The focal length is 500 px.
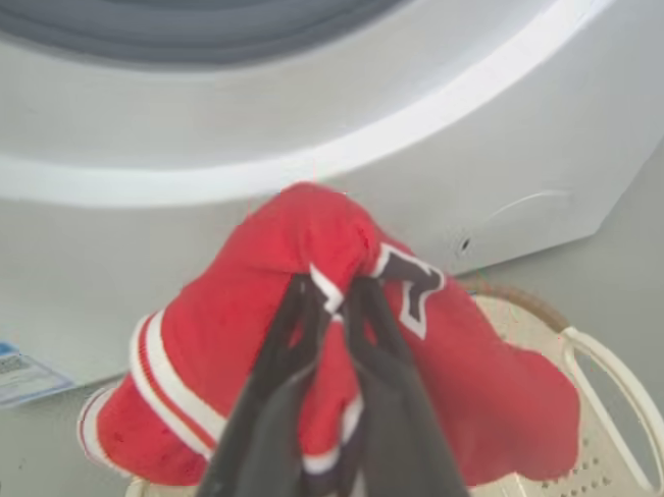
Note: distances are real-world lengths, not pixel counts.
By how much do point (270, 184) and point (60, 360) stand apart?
248 mm

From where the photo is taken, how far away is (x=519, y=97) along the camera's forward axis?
0.991 feet

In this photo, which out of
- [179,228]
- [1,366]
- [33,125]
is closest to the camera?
[33,125]

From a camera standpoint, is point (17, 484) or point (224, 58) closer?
point (224, 58)

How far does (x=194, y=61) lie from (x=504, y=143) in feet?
0.67

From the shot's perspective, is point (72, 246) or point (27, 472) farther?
point (27, 472)

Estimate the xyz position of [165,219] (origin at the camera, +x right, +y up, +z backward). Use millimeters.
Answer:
(-100, 17, -304)

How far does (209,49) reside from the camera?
0.805 feet

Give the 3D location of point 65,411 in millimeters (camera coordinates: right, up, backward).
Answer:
(-253, -156, -477)

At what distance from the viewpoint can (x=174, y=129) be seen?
10.93 inches

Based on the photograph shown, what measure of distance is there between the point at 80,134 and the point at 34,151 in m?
0.03

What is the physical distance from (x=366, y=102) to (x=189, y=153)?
108 millimetres

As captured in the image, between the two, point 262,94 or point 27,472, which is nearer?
point 262,94

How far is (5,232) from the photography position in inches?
10.91

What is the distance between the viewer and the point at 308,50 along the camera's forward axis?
260 millimetres

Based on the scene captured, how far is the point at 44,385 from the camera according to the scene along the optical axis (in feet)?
1.45

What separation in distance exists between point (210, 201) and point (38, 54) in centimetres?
11.5

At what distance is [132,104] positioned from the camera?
25.8 centimetres

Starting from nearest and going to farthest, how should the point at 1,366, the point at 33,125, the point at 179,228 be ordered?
the point at 33,125 < the point at 179,228 < the point at 1,366

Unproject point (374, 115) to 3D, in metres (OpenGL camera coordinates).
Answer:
(0.026, 0.081, -0.306)

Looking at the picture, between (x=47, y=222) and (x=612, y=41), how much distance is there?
1.110ft

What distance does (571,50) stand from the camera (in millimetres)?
281

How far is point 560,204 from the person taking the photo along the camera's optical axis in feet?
1.42
